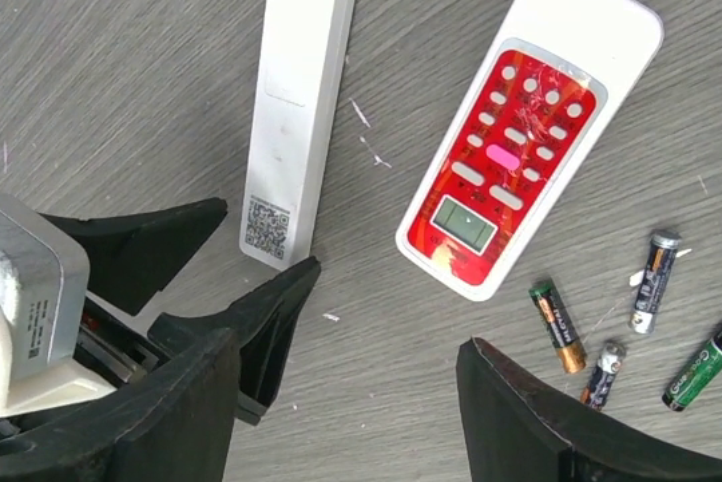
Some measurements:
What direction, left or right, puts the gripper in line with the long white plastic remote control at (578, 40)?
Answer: right
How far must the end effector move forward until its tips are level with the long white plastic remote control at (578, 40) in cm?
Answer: 12
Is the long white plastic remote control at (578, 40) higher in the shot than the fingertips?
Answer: yes
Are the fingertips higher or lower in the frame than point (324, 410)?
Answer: higher
